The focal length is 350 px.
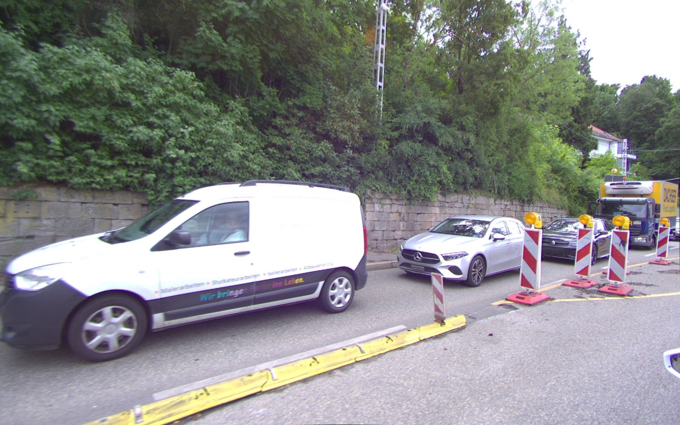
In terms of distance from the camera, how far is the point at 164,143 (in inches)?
275

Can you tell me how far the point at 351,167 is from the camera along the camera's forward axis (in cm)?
1023

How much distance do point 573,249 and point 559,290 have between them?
3.39 ft

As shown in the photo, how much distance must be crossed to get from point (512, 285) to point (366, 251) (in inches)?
132

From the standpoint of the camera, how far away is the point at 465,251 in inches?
282

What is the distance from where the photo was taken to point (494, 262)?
7.90m

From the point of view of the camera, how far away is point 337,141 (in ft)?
36.9

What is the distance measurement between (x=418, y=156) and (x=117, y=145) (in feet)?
29.1

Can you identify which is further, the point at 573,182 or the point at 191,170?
the point at 573,182

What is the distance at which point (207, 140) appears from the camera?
24.6 feet

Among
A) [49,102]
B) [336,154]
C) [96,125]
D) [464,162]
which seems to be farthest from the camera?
[464,162]

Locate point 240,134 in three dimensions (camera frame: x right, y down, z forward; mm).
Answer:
(-2479, -1889, 8455)

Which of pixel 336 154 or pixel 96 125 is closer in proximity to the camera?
pixel 96 125

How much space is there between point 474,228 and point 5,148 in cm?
1036

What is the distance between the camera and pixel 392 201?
11.7m

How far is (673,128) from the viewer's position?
6007 cm

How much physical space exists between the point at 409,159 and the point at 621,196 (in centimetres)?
1296

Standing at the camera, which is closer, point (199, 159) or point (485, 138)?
point (199, 159)

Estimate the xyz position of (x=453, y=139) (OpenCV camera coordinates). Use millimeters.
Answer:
(4287, -2812, 13527)

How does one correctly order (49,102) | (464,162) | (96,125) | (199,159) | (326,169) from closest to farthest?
(49,102) < (96,125) < (199,159) < (326,169) < (464,162)

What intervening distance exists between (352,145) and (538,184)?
14460mm

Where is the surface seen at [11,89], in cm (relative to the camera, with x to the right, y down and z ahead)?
(-511, -187, 539)

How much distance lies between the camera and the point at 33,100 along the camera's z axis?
582cm
